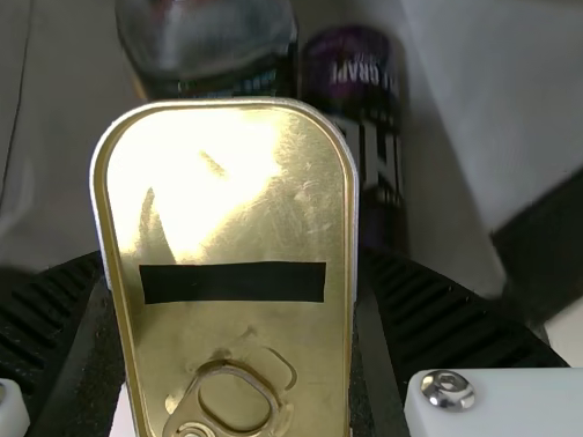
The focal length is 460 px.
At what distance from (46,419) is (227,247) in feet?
0.147

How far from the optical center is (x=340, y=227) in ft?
0.308

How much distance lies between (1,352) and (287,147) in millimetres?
63

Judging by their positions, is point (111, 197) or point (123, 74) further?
point (123, 74)

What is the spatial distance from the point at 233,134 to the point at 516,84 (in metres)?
0.239

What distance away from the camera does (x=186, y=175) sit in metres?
0.092

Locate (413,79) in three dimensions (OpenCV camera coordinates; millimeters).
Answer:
(72, -83, 275)

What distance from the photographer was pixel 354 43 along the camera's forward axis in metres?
0.241

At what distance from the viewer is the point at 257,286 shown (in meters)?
0.097

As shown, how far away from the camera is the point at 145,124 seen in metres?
0.089

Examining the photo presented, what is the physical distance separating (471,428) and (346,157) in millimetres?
52

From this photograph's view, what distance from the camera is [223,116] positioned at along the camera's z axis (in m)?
0.089

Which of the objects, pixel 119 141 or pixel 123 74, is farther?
pixel 123 74

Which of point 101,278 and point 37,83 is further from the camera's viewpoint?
point 37,83

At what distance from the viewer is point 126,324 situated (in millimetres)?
100

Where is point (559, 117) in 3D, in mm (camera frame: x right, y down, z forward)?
(150, -57, 260)

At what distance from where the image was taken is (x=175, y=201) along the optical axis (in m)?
0.093

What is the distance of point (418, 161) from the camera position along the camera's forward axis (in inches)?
9.98

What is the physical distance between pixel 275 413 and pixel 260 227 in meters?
0.044

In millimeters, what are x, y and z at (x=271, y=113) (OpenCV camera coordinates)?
(-4, -20, 88)

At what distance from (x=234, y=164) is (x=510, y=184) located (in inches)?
8.04
